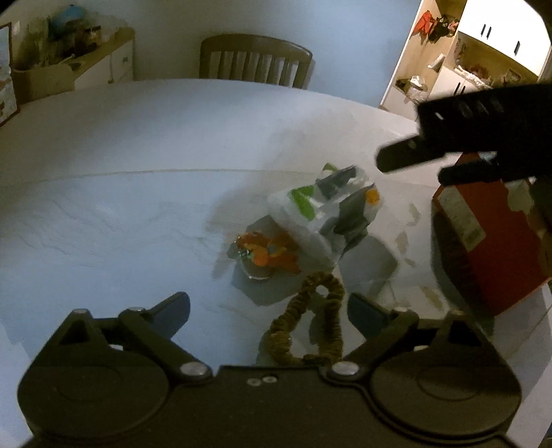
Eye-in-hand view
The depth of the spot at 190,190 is 24.8 centimetres.
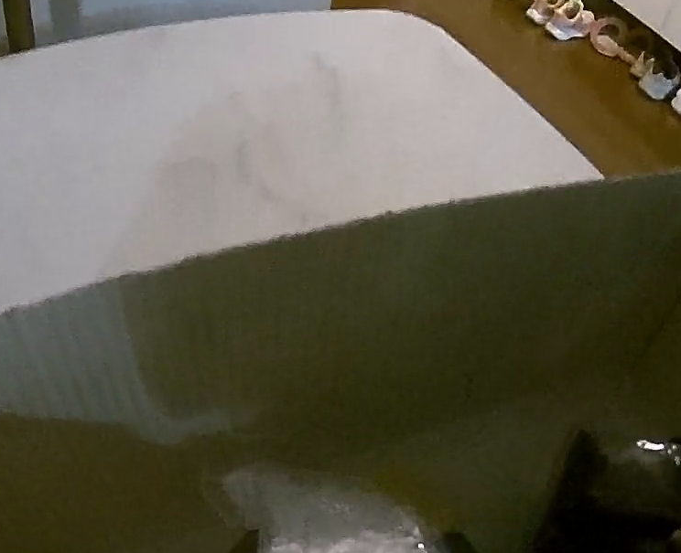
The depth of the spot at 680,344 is 24.9 centimetres.
